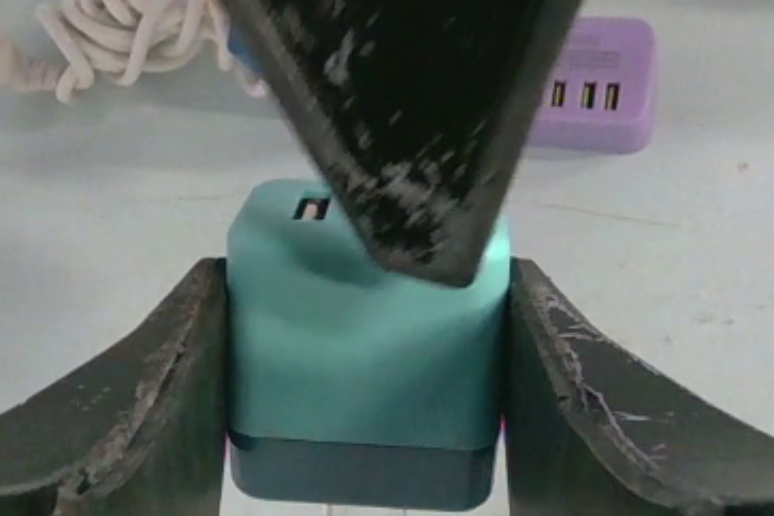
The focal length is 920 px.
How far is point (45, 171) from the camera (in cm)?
47.9
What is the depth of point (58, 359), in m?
0.437
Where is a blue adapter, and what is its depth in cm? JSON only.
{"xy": [365, 346], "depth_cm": 12.6}
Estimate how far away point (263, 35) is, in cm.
9.5
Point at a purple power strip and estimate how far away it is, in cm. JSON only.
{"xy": [591, 118], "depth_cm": 37.3}
